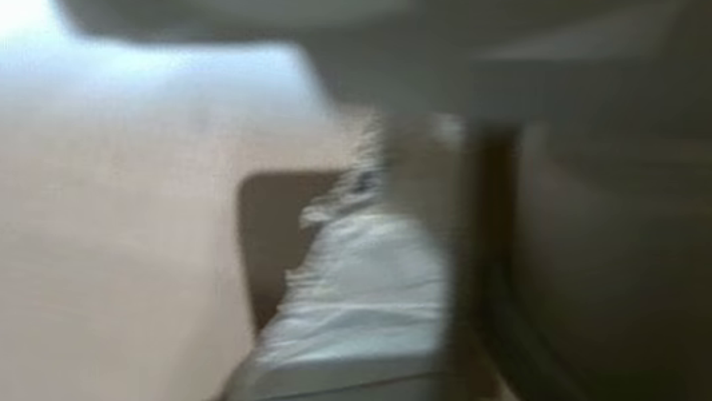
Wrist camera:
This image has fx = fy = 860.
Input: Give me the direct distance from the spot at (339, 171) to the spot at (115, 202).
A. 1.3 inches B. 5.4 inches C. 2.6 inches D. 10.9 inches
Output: A
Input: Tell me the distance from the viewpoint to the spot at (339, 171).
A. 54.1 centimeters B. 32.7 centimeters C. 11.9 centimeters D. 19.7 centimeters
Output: C
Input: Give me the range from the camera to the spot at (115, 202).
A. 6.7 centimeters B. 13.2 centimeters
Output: B
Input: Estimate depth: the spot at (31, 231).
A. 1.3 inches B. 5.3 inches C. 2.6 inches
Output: B
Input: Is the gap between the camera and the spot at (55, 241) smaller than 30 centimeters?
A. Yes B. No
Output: A
